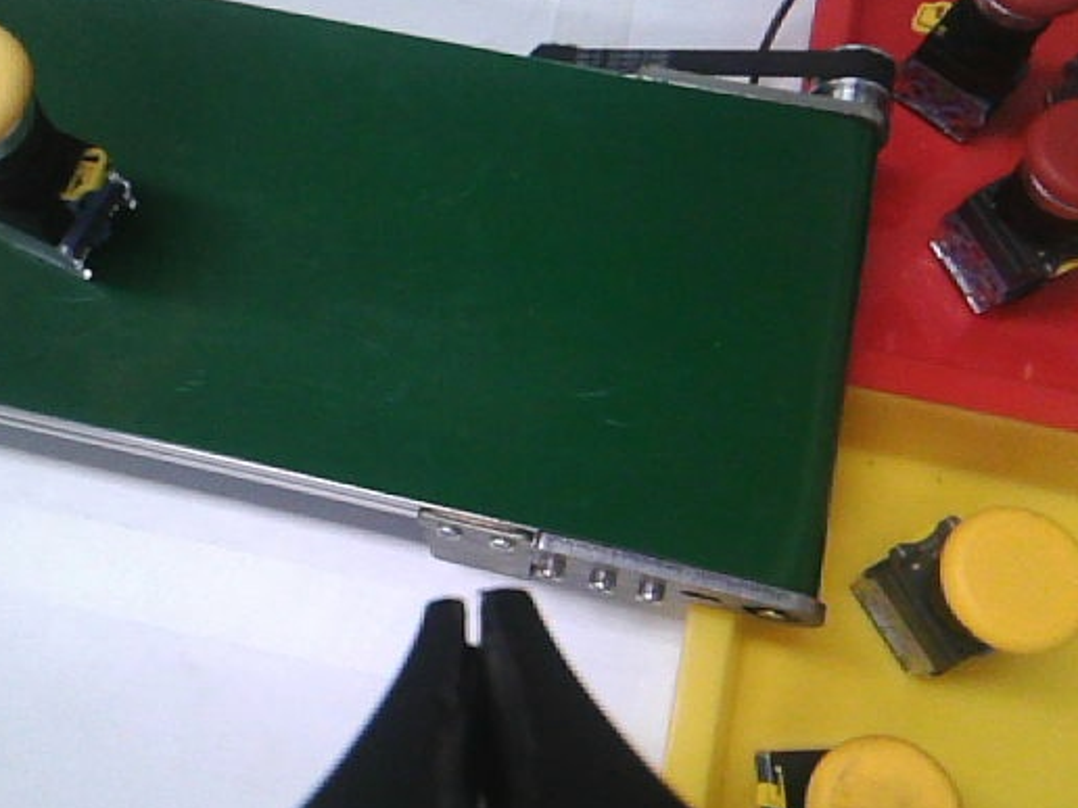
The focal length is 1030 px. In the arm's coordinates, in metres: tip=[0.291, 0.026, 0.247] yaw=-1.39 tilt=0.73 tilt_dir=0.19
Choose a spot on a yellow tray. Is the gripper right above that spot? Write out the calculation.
Yellow tray: pixel (1062, 756)
Spot straight below the gripper: (502, 749)
Offset right in the picture ≈ 0.175 m
Offset up in the picture ≈ -0.001 m
Picture right, in the arm's axes = (cos(yaw), sin(yaw)) = (cos(-1.39), sin(-1.39)) = (0.180, -0.984)
Picture up, in the arm's axes = (-sin(yaw), cos(yaw)) = (0.984, 0.180)
Move = offset right × picture right + offset up × picture up = 0.175 × (0.180, -0.984) + (-0.001) × (0.984, 0.180) = (0.031, -0.172) m
New position = tip + move = (0.291, 0.026) + (0.031, -0.172) = (0.322, -0.146) m
Length of the move = √(0.031² + (-0.172)²) = 0.175 m
Lined up (within 0.02 m)? 0.175 ≥ 0.02, so no
